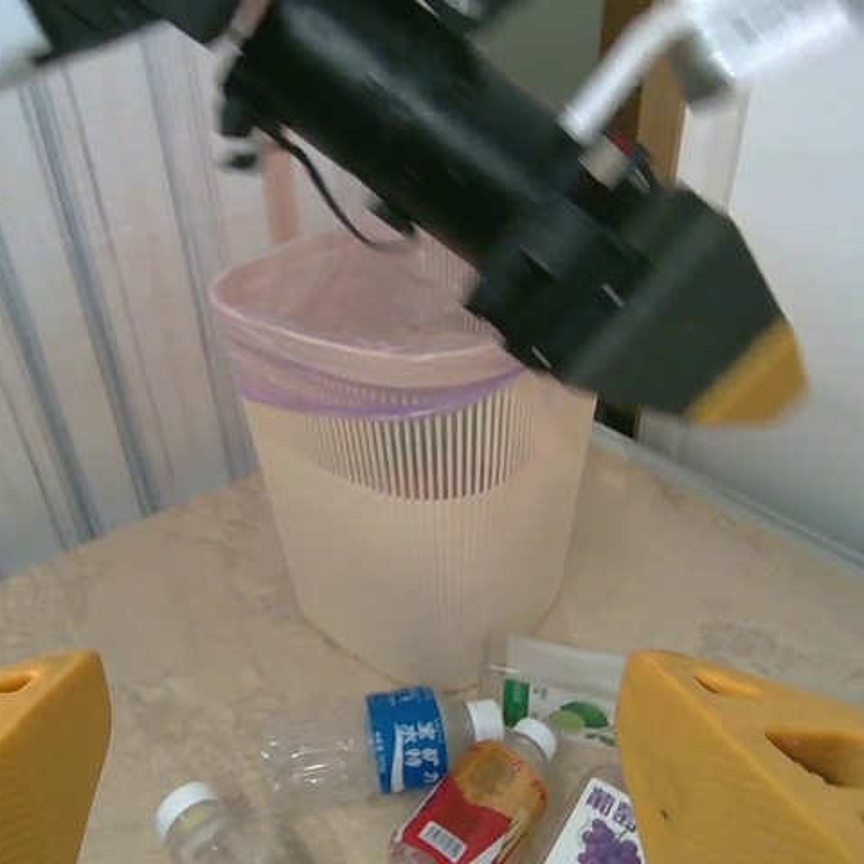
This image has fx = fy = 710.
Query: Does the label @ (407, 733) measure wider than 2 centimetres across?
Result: Yes
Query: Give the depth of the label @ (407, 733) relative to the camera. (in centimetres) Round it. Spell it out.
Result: Forty-five centimetres
